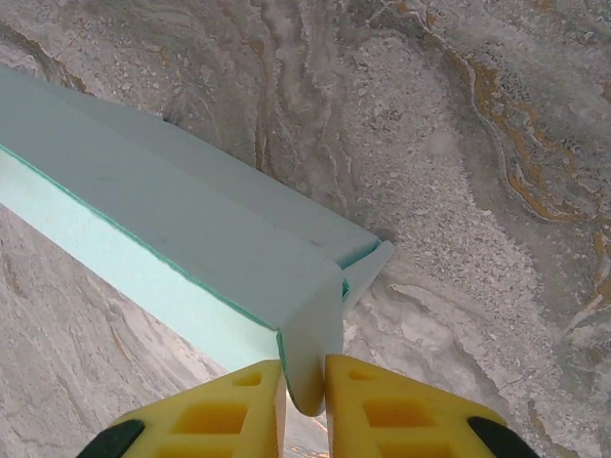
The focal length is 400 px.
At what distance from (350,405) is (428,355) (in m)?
0.144

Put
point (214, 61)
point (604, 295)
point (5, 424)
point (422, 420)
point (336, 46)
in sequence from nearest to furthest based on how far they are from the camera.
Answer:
point (422, 420)
point (604, 295)
point (336, 46)
point (214, 61)
point (5, 424)

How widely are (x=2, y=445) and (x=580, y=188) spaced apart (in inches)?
15.76

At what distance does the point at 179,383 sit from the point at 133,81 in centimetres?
18.9

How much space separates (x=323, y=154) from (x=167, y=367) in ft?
0.522

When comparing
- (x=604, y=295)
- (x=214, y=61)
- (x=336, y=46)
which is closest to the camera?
(x=604, y=295)

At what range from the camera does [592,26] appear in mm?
174

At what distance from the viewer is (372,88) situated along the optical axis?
203 mm

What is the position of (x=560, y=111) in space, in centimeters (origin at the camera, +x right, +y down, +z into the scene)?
(11.4, -5.3, 17.9)

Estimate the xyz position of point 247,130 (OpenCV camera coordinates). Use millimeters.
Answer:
(-33, -55, 224)

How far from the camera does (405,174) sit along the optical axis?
19.9cm

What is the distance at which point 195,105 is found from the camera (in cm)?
23.4

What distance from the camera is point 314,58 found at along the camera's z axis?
21.2cm

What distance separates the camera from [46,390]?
0.274 metres

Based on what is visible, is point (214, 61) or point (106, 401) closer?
point (214, 61)

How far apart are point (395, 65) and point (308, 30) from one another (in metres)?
0.051

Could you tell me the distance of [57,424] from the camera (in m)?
0.272

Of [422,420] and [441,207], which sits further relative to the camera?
[441,207]

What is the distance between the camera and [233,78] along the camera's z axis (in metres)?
0.226

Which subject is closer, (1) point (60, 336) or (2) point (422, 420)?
(2) point (422, 420)

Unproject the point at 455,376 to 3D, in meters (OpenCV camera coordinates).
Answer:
(0.073, 0.072, 0.195)

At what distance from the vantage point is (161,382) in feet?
0.805

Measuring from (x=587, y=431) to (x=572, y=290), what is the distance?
63mm
